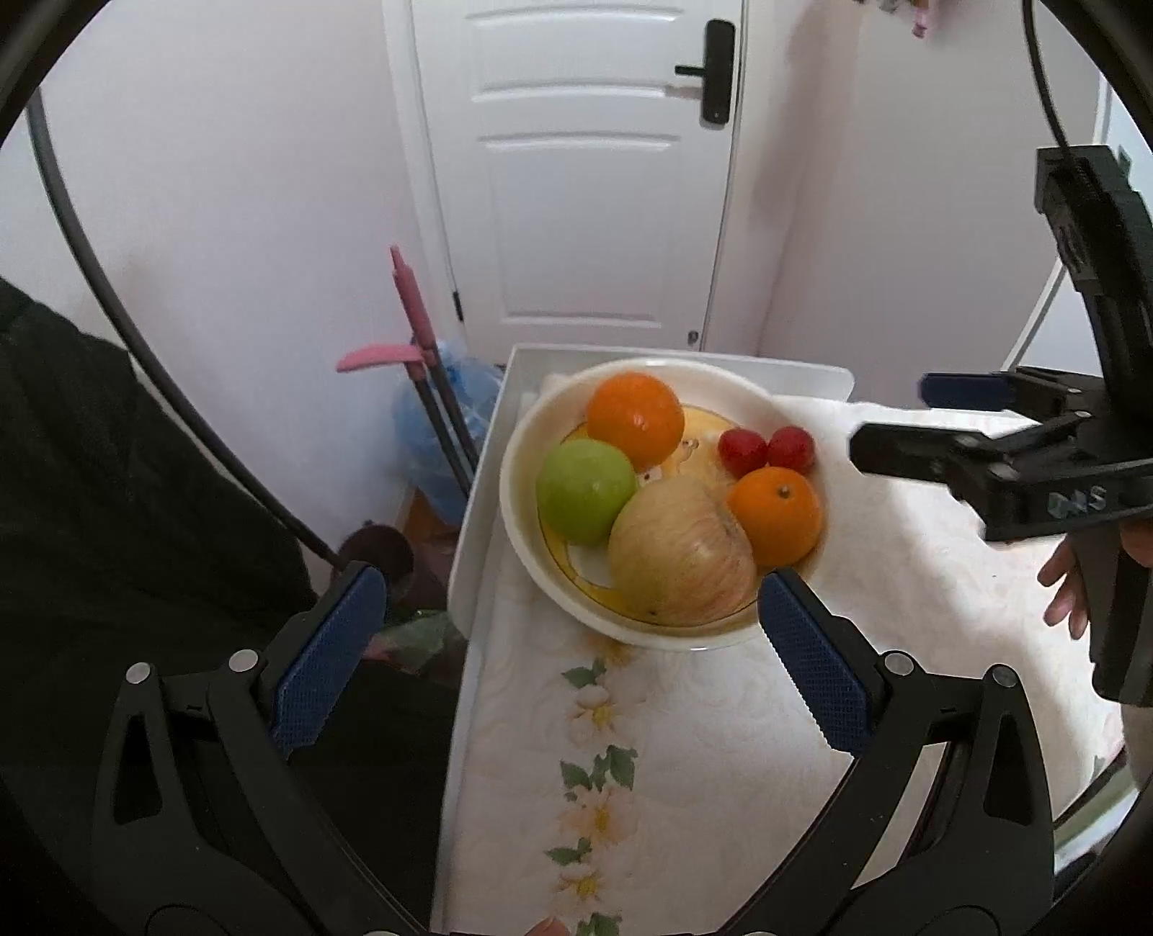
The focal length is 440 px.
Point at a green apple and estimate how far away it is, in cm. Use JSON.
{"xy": [586, 490], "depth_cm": 21.9}
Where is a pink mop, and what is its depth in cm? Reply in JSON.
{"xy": [414, 307], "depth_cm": 39.6}
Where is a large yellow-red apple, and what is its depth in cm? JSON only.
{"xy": [682, 554], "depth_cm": 17.2}
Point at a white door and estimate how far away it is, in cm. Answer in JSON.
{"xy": [576, 166], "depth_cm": 93.5}
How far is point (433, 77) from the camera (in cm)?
74.4
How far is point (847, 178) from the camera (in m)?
0.659
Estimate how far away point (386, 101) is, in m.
0.740
